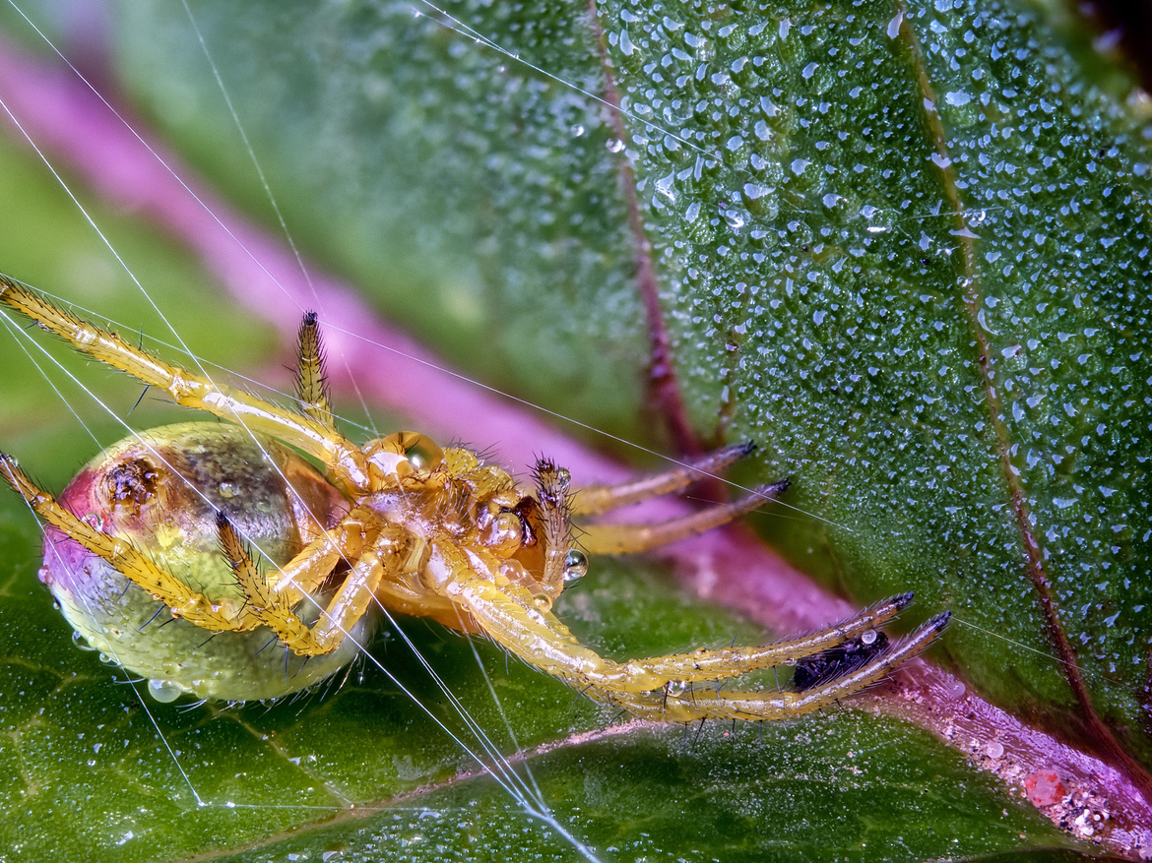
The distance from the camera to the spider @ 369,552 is 1.6 cm.
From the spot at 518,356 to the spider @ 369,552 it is 0.4 cm.
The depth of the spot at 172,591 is 1.4 cm.
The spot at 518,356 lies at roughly 1.7 cm from the camera.
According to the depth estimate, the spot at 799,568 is 1.6 cm from the camera.
